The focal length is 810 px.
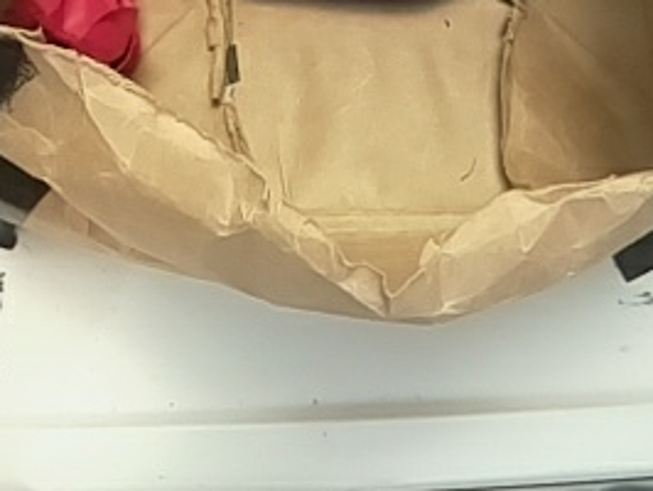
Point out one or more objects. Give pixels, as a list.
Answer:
- brown paper bag [369, 251]

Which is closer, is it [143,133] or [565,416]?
[143,133]

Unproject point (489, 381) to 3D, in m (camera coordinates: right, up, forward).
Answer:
(0.058, -0.048, 0.291)

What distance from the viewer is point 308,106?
29.9cm

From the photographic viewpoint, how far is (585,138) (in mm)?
300

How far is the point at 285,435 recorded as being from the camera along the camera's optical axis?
28.2cm

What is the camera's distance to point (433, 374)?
0.29m

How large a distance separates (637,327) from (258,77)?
163 mm

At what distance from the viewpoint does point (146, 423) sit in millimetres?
279

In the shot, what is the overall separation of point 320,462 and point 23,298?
12.1cm

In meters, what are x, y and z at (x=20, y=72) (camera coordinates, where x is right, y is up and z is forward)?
(-0.068, 0.039, 0.177)

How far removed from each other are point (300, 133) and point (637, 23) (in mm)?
131

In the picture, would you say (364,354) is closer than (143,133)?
No

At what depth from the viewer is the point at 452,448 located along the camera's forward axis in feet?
0.94

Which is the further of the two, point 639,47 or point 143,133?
point 639,47

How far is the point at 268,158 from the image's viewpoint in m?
0.29

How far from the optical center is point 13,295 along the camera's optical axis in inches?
11.05

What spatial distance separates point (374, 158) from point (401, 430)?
0.320 feet
